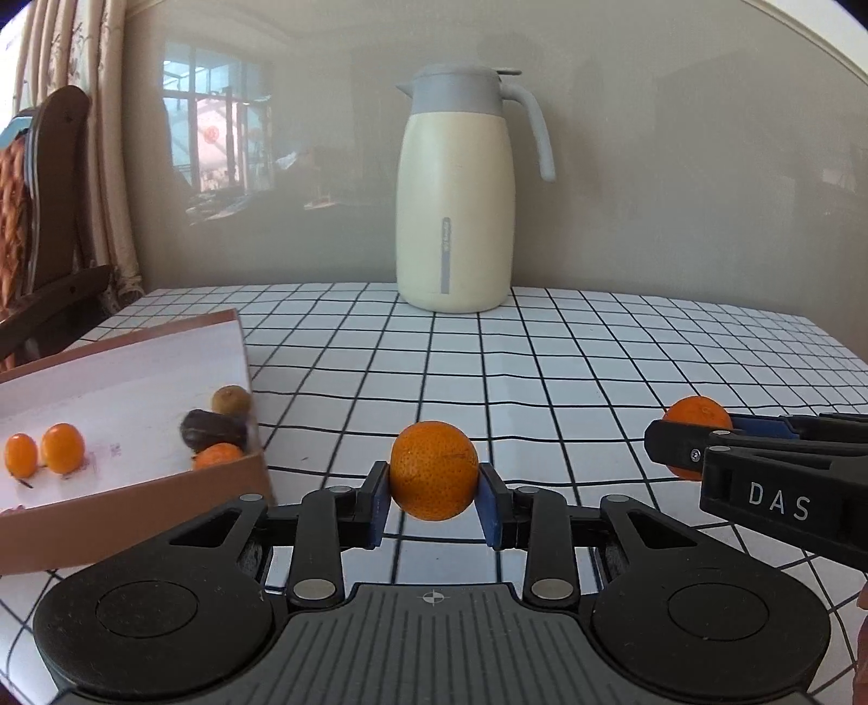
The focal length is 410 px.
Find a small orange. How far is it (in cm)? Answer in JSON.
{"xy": [435, 463], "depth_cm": 13.4}
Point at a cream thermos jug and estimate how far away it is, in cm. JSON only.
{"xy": [456, 177], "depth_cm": 36.3}
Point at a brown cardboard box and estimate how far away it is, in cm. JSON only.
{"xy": [128, 390], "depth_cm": 28.1}
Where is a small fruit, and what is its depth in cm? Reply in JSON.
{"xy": [224, 449], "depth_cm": 19.5}
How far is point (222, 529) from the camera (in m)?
0.080
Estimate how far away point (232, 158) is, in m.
0.482
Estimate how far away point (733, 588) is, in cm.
5.0
